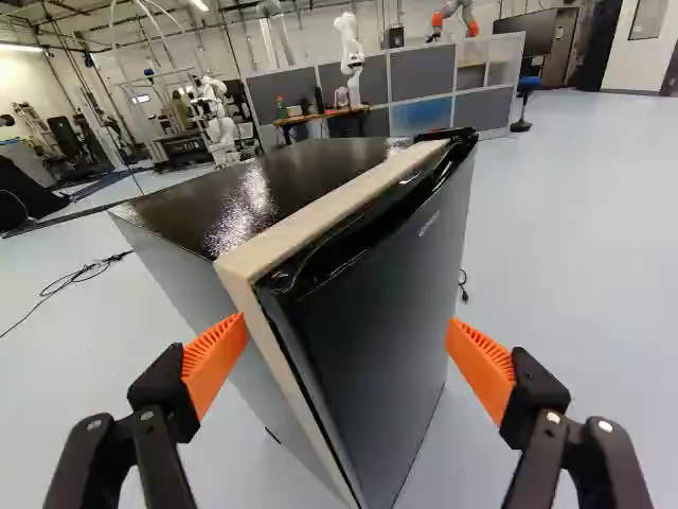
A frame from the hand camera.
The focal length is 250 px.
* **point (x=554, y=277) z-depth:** 1.27 m
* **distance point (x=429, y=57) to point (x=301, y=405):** 3.95 m
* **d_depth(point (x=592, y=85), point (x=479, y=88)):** 2.77 m
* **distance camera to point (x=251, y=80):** 2.69 m
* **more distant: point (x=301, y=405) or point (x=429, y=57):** point (x=429, y=57)
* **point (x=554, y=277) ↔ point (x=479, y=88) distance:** 3.16 m
